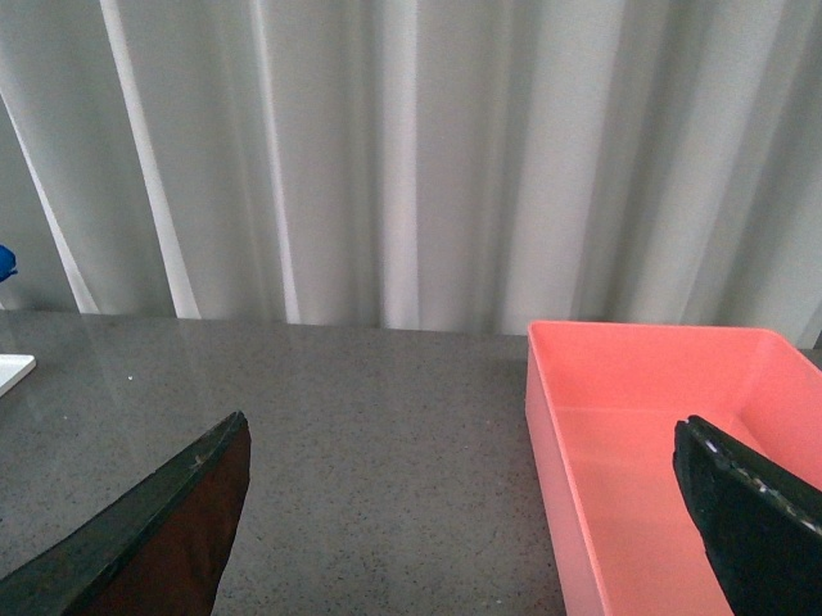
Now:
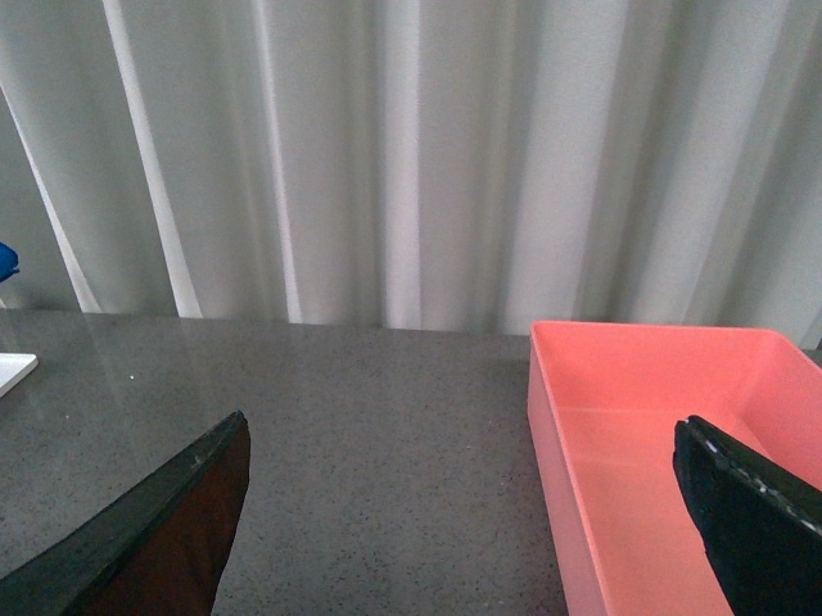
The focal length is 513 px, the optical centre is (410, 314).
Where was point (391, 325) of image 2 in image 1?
[389, 325]
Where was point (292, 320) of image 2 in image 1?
[290, 320]
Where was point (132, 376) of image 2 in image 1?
[131, 377]
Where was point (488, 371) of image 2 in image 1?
[486, 371]
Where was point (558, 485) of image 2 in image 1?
[555, 485]
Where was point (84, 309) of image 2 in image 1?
[82, 311]
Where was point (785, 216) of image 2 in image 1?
[782, 215]
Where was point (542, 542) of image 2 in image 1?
[540, 541]
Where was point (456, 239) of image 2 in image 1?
[454, 239]
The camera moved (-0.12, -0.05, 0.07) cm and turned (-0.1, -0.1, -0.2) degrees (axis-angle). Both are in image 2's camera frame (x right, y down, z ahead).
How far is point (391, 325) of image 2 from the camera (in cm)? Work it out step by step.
Match in image 1: (389, 325)
Lens distortion: small
Corrected for the turn = (389, 325) rotated by (0.1, 0.1, 0.2) degrees = (390, 324)
Disparity in x = 390 - 391 = -1 px, too small to triangulate
Estimated depth ≈ 71.2 cm
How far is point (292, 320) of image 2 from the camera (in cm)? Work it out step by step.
Match in image 1: (290, 320)
Lens distortion: small
Corrected for the turn = (290, 320) rotated by (0.1, 0.1, 0.2) degrees = (291, 319)
Disparity in x = 291 - 292 = -1 px, too small to triangulate
Estimated depth ≈ 71.8 cm
